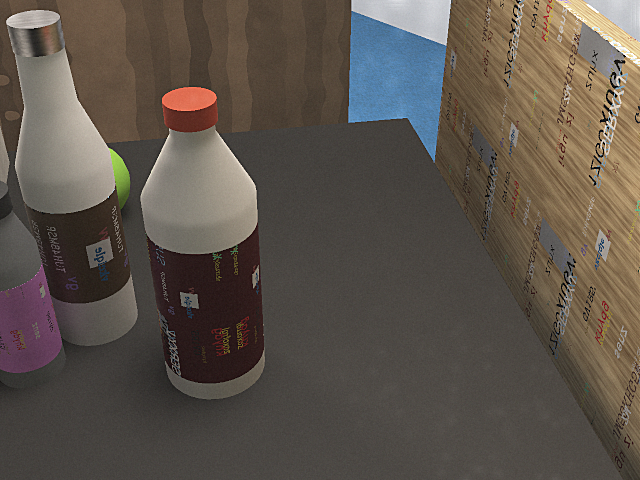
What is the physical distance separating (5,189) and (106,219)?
0.070 m

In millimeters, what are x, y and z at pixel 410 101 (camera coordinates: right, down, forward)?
(346, -529, 3023)

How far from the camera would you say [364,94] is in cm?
307.1

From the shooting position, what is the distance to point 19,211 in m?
0.711

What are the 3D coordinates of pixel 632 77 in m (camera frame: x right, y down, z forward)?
(0.196, -0.102, 0.497)

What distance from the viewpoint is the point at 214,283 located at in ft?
1.551

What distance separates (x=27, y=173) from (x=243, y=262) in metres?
0.147

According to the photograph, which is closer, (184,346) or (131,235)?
(184,346)

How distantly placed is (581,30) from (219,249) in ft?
0.984

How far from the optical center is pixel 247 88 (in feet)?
3.841

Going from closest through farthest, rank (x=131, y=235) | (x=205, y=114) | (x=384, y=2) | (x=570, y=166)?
(x=205, y=114) → (x=570, y=166) → (x=131, y=235) → (x=384, y=2)

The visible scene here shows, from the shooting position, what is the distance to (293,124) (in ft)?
4.001

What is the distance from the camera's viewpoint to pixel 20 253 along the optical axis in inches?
19.11

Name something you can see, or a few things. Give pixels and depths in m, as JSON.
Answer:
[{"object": "bottle", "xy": [204, 253], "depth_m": 0.459}]

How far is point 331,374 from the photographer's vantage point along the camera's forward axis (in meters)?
0.549

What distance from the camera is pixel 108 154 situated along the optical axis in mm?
515

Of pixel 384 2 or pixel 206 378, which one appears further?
pixel 384 2

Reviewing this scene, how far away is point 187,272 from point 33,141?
4.99 inches
